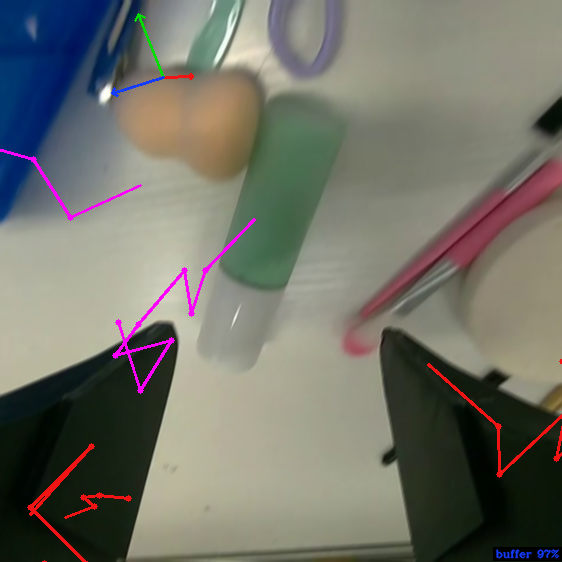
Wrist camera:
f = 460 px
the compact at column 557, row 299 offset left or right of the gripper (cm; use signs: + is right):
12
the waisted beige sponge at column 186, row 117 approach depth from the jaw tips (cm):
6
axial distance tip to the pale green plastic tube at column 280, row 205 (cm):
5
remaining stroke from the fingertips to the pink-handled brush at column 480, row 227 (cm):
6
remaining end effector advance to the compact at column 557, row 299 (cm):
4
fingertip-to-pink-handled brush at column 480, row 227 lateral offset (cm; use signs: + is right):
9
